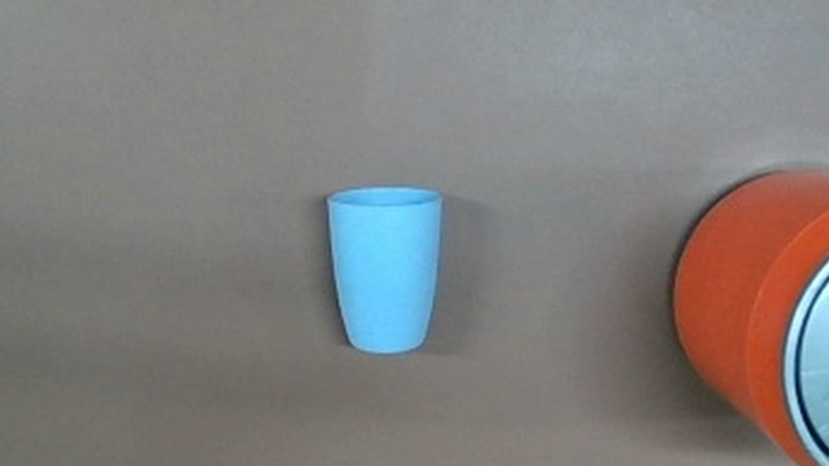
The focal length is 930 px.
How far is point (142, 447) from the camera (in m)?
0.707
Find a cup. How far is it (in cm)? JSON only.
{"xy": [385, 229], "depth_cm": 61.7}
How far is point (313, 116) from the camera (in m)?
0.675
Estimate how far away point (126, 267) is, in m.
0.690
